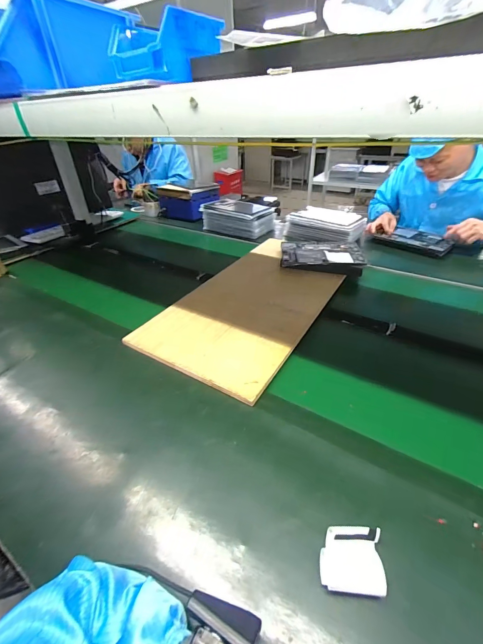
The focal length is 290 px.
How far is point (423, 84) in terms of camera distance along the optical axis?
0.230 metres

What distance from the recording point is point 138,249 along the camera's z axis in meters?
1.340

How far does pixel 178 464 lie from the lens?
1.513 feet

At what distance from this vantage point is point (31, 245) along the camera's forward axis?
3.881 ft

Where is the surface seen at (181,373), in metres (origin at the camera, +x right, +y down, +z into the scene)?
(-0.119, 0.102, 0.584)

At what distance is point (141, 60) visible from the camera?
1.268 ft

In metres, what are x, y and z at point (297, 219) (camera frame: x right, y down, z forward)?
(0.217, -0.397, 1.137)

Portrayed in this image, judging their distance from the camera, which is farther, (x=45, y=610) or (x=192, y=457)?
(x=192, y=457)

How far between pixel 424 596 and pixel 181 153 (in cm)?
208.6

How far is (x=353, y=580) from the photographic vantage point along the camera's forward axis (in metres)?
0.325

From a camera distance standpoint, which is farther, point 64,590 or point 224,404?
point 224,404

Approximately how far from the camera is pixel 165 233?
1504mm

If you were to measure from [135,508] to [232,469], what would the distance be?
0.147 meters

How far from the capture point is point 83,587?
0.282m

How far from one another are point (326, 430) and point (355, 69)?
1.533 feet

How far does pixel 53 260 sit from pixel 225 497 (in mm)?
1102

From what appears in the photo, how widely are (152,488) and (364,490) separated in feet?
1.006

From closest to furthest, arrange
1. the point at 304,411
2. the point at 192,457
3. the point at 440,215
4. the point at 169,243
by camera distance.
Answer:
1. the point at 192,457
2. the point at 304,411
3. the point at 440,215
4. the point at 169,243

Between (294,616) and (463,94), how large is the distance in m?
0.516

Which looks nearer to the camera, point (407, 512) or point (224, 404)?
point (407, 512)

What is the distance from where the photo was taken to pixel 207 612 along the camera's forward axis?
28.0cm

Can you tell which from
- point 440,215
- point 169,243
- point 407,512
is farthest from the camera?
point 169,243

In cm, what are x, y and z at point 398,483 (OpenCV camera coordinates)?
(22.3, 22.8, 41.6)
